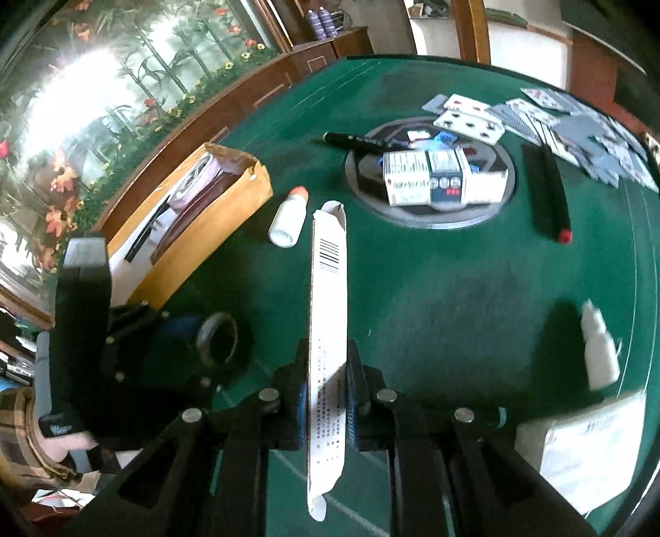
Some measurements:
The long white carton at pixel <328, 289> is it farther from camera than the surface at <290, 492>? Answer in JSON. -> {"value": false}
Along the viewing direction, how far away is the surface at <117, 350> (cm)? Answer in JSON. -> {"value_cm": 13.3}
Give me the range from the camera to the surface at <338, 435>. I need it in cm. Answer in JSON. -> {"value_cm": 9.1}
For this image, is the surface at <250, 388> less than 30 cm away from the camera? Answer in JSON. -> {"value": true}
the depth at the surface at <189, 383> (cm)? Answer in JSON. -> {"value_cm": 14.0}
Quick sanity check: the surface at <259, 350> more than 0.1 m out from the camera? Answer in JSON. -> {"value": true}
